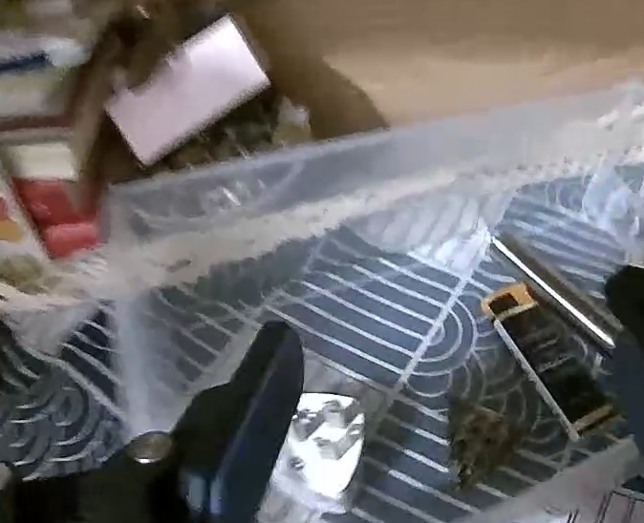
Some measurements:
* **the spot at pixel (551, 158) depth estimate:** 0.30 m
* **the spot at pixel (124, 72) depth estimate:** 0.24 m
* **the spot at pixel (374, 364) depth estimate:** 0.25 m
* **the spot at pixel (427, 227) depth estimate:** 0.29 m
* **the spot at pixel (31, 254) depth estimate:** 0.25 m
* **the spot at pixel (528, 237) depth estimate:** 0.29 m
